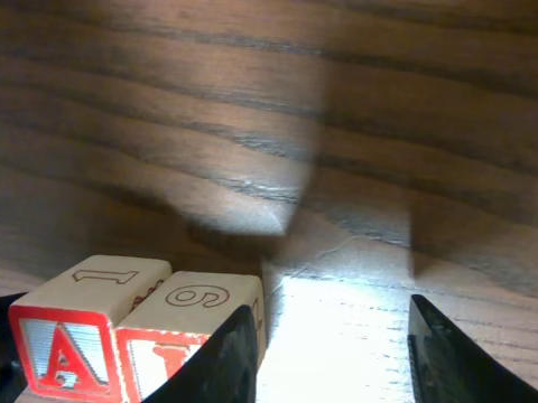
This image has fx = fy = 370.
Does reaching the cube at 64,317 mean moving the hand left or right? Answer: From what I can see, left.
